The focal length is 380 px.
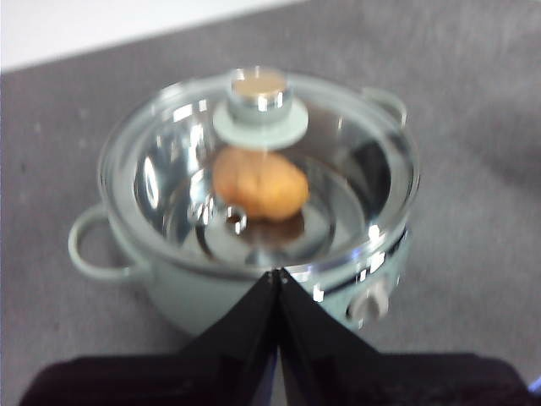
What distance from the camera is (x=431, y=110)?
1.845 ft

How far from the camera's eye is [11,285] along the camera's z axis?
1.274 feet

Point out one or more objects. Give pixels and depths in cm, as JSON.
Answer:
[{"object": "orange-brown potato", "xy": [260, 183], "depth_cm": 32.9}]

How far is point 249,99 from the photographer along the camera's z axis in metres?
0.256

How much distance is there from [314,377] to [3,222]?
49.2cm

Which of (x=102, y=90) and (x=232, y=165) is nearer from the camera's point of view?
(x=232, y=165)

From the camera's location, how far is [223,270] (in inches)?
9.25

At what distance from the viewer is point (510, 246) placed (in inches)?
15.99

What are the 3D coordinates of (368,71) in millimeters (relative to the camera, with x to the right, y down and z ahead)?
(150, -217, 633)

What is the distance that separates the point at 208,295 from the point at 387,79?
49.9 cm

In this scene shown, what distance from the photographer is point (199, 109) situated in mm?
358

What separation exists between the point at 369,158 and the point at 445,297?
0.504ft

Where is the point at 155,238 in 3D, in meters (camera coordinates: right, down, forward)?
(-0.081, 0.023, 0.255)

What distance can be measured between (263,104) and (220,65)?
0.442m

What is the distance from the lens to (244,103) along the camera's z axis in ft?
0.840

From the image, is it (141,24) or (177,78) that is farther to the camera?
(141,24)

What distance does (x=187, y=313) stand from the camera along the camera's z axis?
0.288 m

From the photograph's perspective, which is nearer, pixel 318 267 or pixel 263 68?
pixel 318 267
